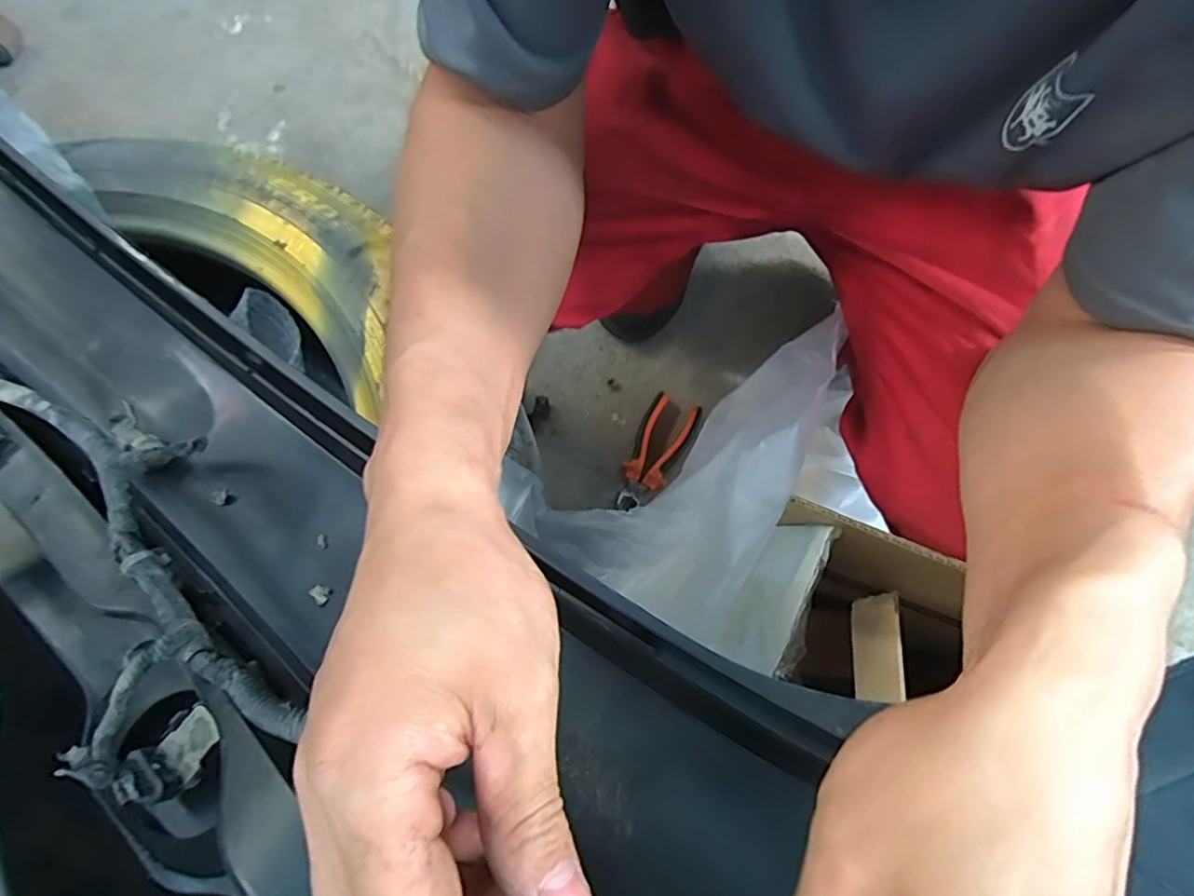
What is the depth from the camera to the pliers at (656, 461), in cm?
72.3
